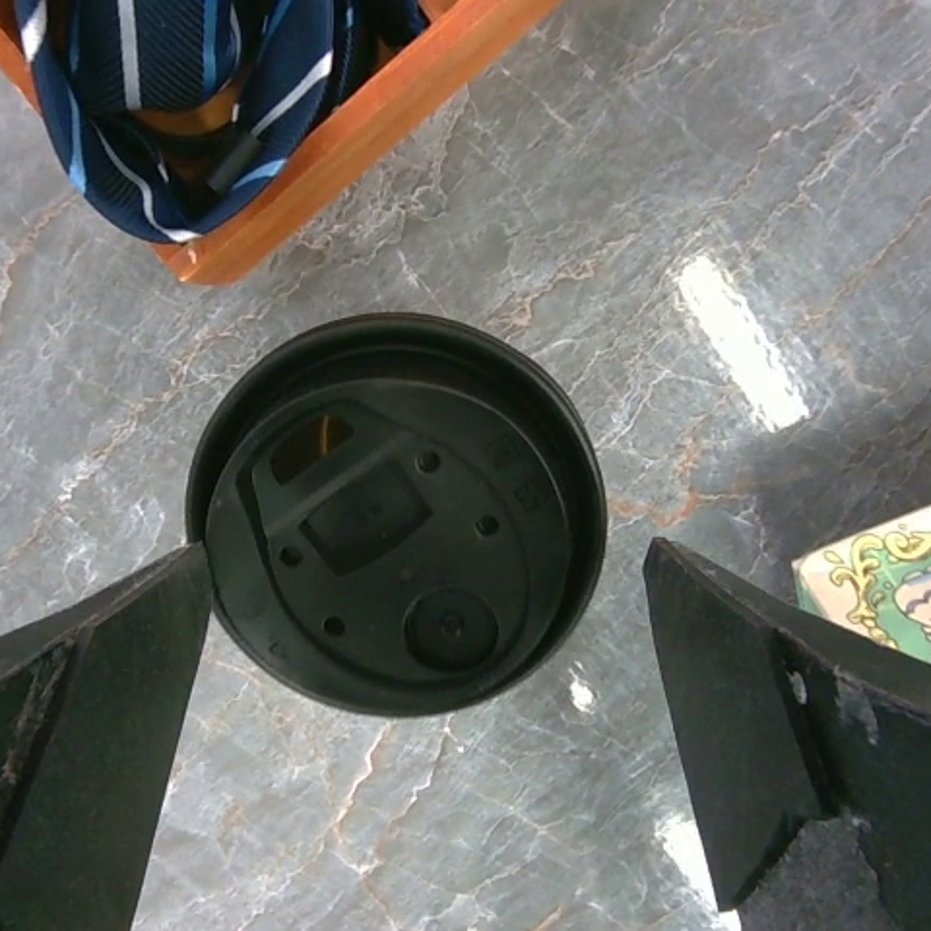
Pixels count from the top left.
Compared with the jaws, the wooden organiser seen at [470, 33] is off to the right.
The wooden organiser appears at a camera distance of 18.0 centimetres.
Counting only the direction the gripper points, the patterned cloth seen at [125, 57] is ahead of the jaw tips by 9.7 centimetres.
With respect to the gripper tips, the lateral displacement of the patterned cloth is 6.7 centimetres to the left.
